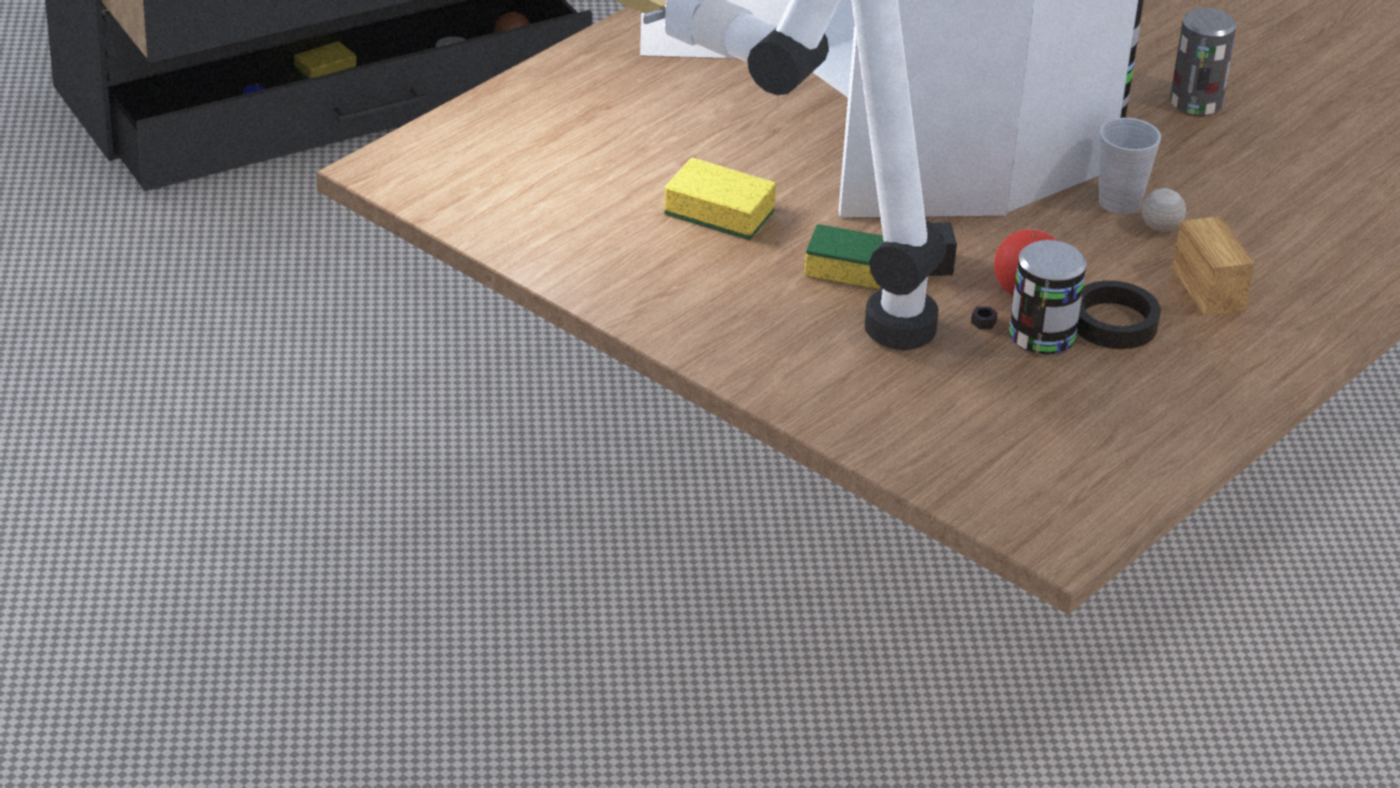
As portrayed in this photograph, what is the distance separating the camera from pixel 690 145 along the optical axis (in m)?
3.706

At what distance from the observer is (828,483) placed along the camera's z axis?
4697 mm

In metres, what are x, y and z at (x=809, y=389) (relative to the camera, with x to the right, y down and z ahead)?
(0.119, -0.005, 3.329)

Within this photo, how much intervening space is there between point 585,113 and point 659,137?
0.338 ft

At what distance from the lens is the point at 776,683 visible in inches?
170.59

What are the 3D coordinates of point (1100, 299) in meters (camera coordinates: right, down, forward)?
(0.455, -0.107, 3.477)

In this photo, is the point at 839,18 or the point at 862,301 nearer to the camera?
the point at 862,301

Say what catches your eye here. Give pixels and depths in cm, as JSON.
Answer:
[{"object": "can", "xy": [1047, 297], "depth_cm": 334.5}, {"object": "block", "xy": [1213, 265], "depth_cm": 343.6}]

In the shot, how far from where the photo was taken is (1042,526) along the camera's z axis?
3161 millimetres

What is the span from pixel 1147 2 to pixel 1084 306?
0.723m

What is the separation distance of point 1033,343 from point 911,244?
0.604ft

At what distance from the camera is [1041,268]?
3.339 meters

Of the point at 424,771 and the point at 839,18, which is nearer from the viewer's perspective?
the point at 839,18

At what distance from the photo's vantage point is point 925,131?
3.529m

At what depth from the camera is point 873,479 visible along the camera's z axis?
320.9 cm

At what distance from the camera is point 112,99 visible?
5.247 m

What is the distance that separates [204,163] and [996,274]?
2163 millimetres

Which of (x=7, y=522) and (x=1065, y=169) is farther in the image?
(x=7, y=522)
